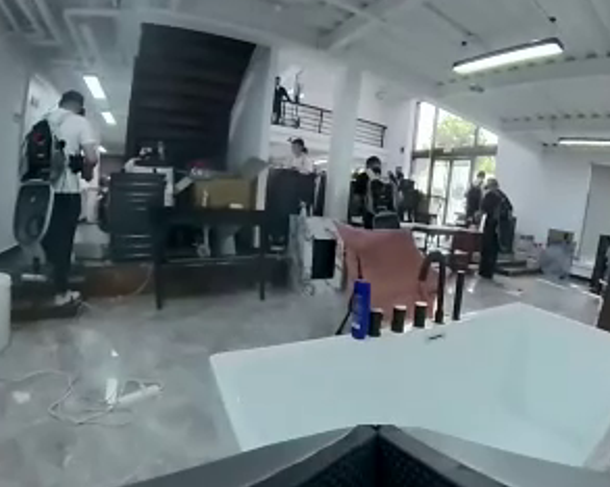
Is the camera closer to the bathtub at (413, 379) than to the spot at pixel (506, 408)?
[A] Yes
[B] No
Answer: A
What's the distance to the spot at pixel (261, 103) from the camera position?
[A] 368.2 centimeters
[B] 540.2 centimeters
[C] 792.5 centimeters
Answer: A
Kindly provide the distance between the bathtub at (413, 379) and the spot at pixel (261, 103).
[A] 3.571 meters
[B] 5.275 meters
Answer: A
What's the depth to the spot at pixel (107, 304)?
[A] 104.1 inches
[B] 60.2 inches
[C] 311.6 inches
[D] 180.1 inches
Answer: A
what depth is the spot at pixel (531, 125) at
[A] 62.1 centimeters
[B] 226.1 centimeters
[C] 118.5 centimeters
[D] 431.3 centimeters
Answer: D
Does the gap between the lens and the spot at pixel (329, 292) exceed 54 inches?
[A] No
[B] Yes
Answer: B
